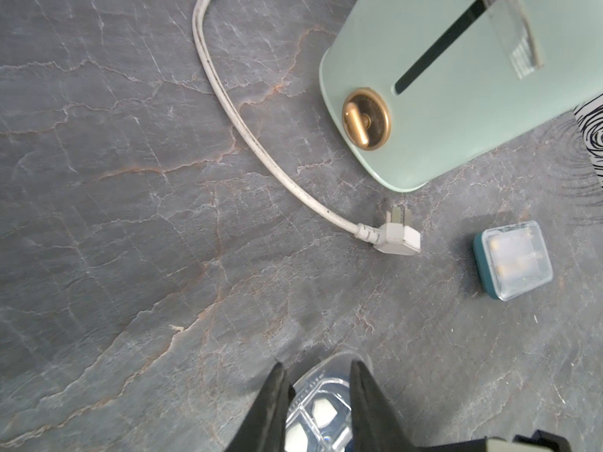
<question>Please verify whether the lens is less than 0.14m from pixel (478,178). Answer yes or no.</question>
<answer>no</answer>
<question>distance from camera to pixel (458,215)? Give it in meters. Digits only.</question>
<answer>0.263</answer>
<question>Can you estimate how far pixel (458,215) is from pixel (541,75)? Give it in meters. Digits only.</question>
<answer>0.177</answer>
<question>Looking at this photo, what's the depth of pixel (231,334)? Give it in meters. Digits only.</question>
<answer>0.160</answer>
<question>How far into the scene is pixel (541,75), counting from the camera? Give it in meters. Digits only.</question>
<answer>0.107</answer>
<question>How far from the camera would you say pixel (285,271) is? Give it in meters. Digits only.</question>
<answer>0.180</answer>
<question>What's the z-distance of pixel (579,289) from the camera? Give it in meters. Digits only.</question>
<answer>0.328</answer>
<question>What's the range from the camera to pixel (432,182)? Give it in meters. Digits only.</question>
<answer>0.258</answer>
